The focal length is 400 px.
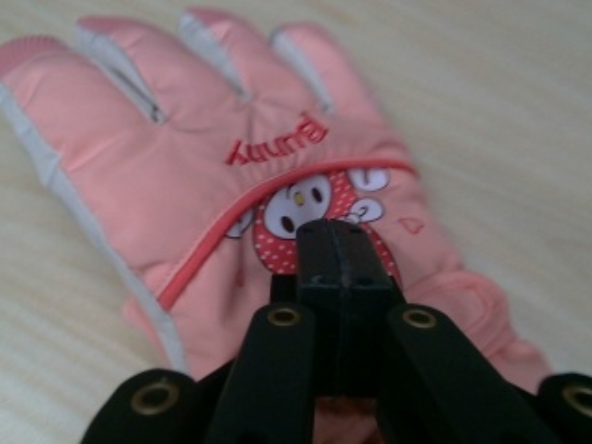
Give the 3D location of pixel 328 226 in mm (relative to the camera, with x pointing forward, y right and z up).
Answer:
(107, 9, -1)

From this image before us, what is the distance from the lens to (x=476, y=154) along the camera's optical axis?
172 millimetres

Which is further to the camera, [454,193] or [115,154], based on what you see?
[454,193]

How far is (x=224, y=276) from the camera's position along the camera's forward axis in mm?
101

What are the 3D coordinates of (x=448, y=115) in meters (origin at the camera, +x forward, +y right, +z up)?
(0.179, 0.067, 0.047)

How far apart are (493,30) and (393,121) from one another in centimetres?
7.7

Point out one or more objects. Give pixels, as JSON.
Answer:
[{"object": "pink glove", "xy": [213, 195]}]

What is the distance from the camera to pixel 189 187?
10.7 centimetres

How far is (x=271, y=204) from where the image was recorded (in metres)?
0.117

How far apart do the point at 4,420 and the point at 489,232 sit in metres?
0.181

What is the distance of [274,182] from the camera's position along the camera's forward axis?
115 mm

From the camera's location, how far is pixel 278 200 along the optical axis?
0.118 m

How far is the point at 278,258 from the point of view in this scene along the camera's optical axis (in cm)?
11.1

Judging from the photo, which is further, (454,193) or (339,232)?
(454,193)

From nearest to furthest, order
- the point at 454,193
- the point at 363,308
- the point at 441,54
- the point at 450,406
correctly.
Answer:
1. the point at 450,406
2. the point at 363,308
3. the point at 454,193
4. the point at 441,54

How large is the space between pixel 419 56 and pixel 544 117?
6.2 centimetres

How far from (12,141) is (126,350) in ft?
0.327

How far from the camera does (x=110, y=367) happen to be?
0.430 ft
